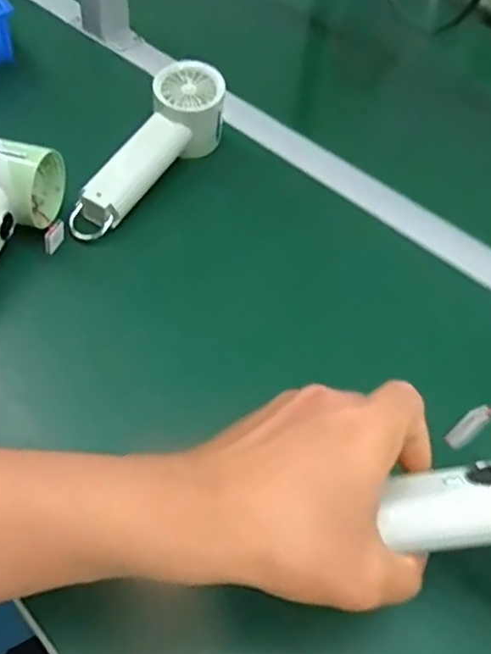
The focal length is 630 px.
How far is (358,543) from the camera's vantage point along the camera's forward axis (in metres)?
0.268

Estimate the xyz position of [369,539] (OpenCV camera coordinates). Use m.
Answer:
(0.051, 0.088, 0.270)

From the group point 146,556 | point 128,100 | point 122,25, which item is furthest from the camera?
point 128,100

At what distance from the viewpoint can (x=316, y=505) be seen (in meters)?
0.267

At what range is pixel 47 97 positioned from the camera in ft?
2.760

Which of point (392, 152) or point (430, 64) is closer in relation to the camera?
point (430, 64)

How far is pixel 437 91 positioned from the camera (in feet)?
3.267

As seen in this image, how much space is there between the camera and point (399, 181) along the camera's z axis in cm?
111.6

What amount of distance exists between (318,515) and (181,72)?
431mm

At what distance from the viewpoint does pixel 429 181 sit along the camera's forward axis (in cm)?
107.2

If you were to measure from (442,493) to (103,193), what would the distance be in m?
0.342

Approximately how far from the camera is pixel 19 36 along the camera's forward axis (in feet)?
2.543

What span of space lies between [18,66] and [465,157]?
683 millimetres

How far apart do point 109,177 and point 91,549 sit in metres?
0.326

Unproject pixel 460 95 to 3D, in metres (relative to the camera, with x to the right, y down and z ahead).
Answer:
(0.324, -0.353, 0.963)

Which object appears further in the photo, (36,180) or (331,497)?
(36,180)

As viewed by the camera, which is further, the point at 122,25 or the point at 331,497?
the point at 122,25

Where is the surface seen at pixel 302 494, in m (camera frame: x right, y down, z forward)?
(0.023, 0.069, 0.268)

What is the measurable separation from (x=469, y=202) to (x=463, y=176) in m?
0.043

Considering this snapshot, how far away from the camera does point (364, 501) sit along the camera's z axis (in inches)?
10.67

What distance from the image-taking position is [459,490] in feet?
1.015

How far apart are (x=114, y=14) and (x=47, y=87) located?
18.5cm

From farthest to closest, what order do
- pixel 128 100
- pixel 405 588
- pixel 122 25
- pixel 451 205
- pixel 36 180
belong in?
1. pixel 451 205
2. pixel 128 100
3. pixel 122 25
4. pixel 36 180
5. pixel 405 588
